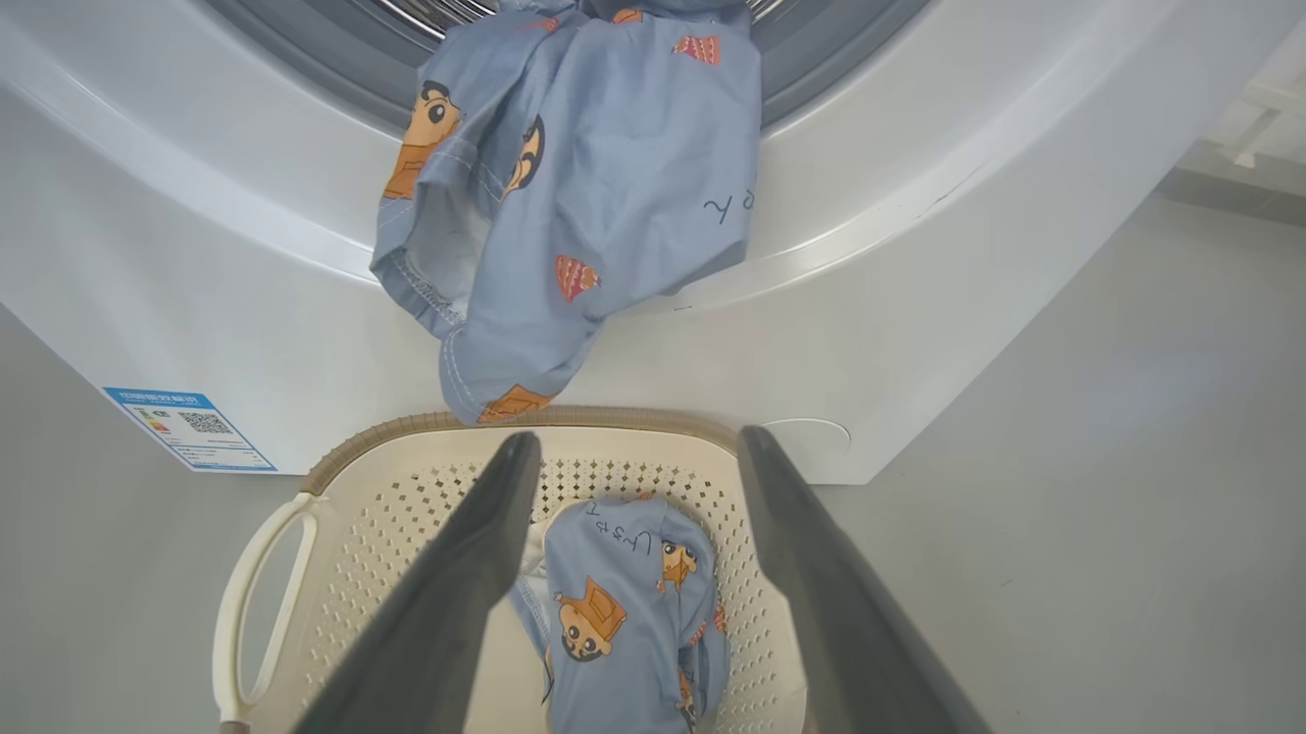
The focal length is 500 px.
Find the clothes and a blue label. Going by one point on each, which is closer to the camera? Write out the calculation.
Clothes: at (633, 173), depth ~ 17.7 cm
Blue label: at (189, 428), depth ~ 33.6 cm
Comparison: 17.7 < 33.6
Answer: clothes
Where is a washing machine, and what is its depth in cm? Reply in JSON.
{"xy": [918, 266], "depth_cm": 24.2}
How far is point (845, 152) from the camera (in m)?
0.213
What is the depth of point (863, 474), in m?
0.430
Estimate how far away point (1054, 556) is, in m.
0.441
